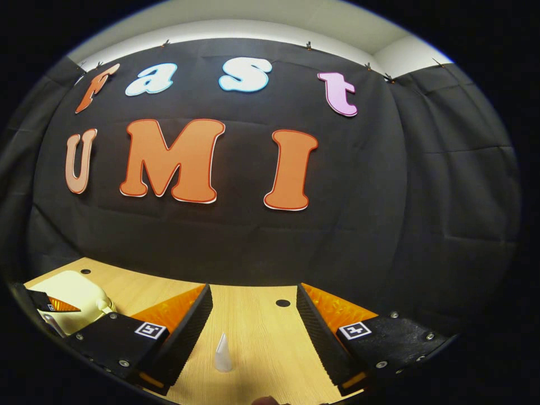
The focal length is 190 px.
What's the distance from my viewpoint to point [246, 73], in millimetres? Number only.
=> 508
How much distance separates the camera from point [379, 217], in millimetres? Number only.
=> 674
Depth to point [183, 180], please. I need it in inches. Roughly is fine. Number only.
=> 20
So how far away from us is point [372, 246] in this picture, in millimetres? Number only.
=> 682
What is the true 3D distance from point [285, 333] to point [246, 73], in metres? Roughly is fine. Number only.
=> 0.98
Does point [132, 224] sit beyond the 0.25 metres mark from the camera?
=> Yes.
